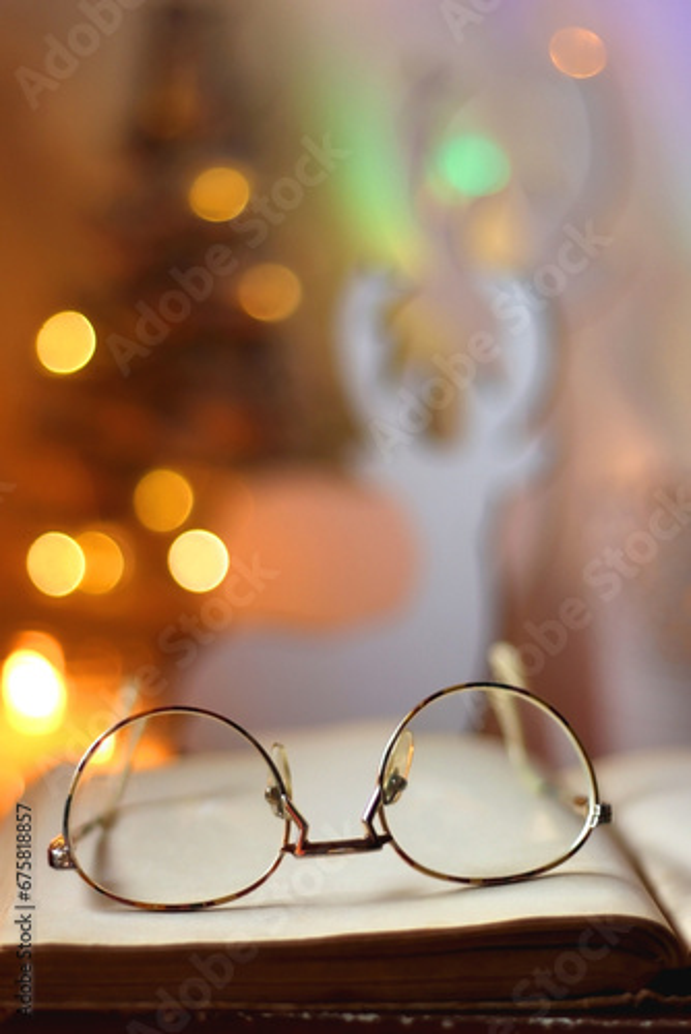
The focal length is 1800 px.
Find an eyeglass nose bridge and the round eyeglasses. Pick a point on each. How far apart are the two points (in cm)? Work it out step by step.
Eyeglass nose bridge: pixel (332, 844), depth ~ 39.9 cm
Round eyeglasses: pixel (249, 815), depth ~ 42.1 cm
Gap across the image ~ 2.0 cm
Depth gap = 42.1 - 39.9 = 2.2 cm
Straight-line distance = sqrt(gap across the image**2 + depth gap**2) = sqrt(2.0**2 + 2.2**2) = 3.0 cm
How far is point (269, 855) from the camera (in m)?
0.402
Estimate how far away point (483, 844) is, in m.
0.412
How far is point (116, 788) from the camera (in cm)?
44.2
